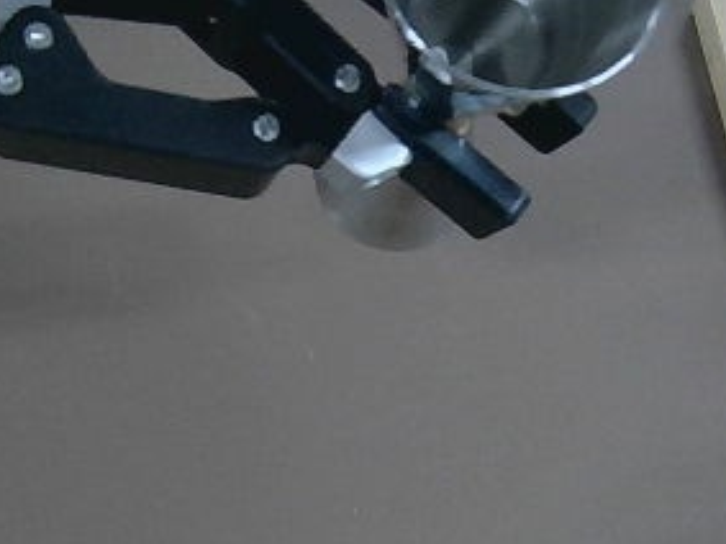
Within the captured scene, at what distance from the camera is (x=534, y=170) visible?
47.7 centimetres

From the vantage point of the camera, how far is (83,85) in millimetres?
222

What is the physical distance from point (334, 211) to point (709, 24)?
299mm

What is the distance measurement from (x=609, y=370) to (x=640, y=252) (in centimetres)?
5.2

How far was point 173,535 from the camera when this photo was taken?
403 mm

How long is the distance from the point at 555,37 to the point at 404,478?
227mm

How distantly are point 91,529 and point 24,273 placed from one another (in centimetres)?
10.3

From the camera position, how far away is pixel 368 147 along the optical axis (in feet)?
0.750

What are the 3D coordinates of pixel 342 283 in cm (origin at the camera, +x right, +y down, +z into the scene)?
(-0.8, 0.5, 45.0)

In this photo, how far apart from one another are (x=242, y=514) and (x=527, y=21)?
234 millimetres

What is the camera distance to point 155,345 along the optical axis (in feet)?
1.425

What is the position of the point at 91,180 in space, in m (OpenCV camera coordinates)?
(-0.105, -0.035, 0.462)

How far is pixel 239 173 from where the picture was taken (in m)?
0.229

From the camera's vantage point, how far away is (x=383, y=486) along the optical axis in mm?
416

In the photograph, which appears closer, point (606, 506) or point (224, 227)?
point (606, 506)

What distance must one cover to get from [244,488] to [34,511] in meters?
0.073

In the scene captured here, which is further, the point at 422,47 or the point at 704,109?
the point at 704,109

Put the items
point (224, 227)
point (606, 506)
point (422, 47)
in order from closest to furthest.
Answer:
point (422, 47)
point (606, 506)
point (224, 227)

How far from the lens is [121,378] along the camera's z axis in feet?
1.402

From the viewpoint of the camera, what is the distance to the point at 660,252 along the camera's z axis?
0.464 meters

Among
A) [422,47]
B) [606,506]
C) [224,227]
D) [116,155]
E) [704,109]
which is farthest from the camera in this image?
[704,109]

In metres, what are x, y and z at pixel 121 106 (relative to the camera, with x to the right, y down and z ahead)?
(-0.044, -0.030, 0.223)
